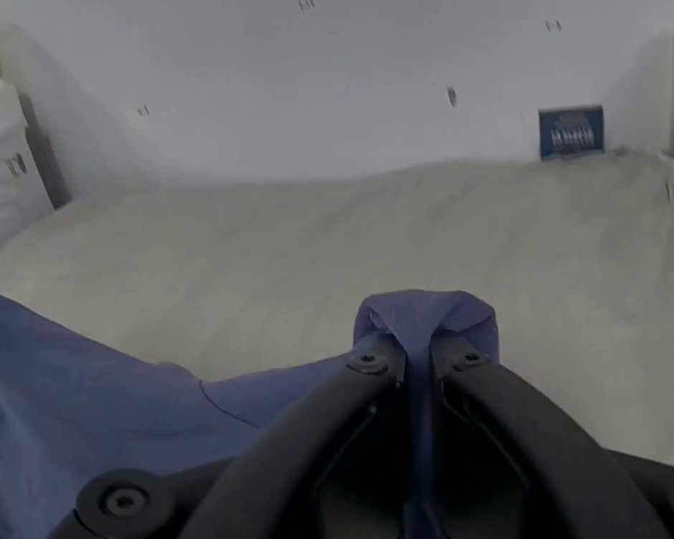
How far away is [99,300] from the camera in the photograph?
2.625 ft

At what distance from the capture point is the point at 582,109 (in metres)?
0.836

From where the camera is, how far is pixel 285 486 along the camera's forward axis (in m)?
0.061

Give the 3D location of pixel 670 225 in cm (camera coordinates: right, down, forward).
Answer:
(57.0, -4.2, 54.1)

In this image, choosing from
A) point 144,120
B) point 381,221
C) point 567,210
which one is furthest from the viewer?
point 144,120

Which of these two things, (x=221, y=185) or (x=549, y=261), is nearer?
(x=549, y=261)

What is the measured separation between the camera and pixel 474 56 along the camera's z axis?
0.838 metres

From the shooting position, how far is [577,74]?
78.6 cm

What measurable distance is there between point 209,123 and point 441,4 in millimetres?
758

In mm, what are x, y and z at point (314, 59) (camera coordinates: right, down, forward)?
(-75, -528, 952)

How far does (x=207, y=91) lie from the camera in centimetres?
109.1

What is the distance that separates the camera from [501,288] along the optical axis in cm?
58.8

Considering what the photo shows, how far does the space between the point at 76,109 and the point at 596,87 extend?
1.739 m

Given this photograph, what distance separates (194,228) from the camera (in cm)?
99.1

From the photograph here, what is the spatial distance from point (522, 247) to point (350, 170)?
0.597m

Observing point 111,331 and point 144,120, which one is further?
point 144,120

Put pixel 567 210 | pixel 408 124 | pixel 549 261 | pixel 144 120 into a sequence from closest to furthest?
pixel 549 261
pixel 567 210
pixel 408 124
pixel 144 120

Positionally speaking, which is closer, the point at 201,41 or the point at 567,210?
the point at 567,210

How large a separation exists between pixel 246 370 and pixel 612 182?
30.98 inches

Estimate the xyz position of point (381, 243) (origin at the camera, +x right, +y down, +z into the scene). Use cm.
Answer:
(8.3, -4.8, 77.2)

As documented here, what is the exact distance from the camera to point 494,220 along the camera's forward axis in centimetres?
73.8

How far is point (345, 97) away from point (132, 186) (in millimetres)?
909

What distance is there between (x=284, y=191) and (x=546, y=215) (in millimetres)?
662
